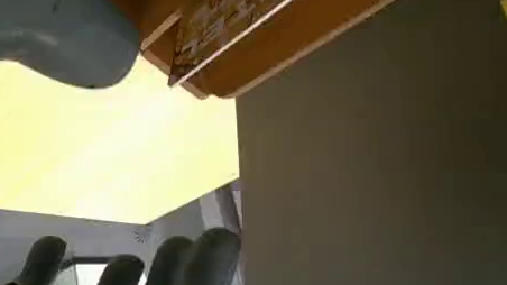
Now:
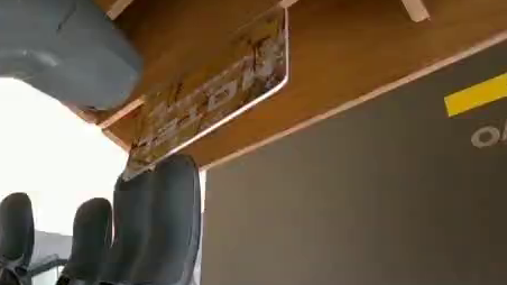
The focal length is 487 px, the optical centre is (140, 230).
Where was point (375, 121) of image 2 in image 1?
[420, 41]
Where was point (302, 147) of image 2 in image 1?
[340, 81]
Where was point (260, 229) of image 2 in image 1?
[302, 170]
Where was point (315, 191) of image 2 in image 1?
[360, 122]
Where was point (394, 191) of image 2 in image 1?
[450, 108]
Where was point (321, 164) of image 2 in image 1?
[363, 94]
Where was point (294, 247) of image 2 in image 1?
[342, 183]
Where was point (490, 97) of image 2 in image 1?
out of view
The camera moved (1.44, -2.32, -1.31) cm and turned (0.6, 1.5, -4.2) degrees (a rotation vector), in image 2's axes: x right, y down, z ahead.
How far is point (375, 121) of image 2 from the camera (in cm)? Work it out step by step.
In image 1: (420, 41)
Lens distortion: small
With the camera's turn undone = (420, 41) rotated by (-0.6, -1.5, 4.2) degrees = (415, 70)
Parallax in y = 70 − 121 = -51 px
Pixels from centre = 70 − 230 = -160 px
Depth = (focal length × move down − pixels from centre × move ahead) ÷ parallax = (487 × (-2.32) − (-160) × (-1.31)) ÷ (-51) = (-1129.84 − 209.6) ÷ (-51) = -1339.44 ÷ (-51) = 26.3 cm
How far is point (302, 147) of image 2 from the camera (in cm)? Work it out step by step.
In image 1: (340, 81)
Lens distortion: small
With the camera's turn undone = (340, 81) rotated by (-0.6, -1.5, 4.2) degrees = (335, 102)
Parallax in y = 102 − 147 = -45 px
Pixels from centre = 102 − 230 = -128 px
Depth = (focal length × move down − pixels from centre × move ahead) ÷ parallax = (487 × (-2.32) − (-128) × (-1.31)) ÷ (-45) = (-1129.84 − 167.68) ÷ (-45) = -1297.52 ÷ (-45) = 28.8 cm
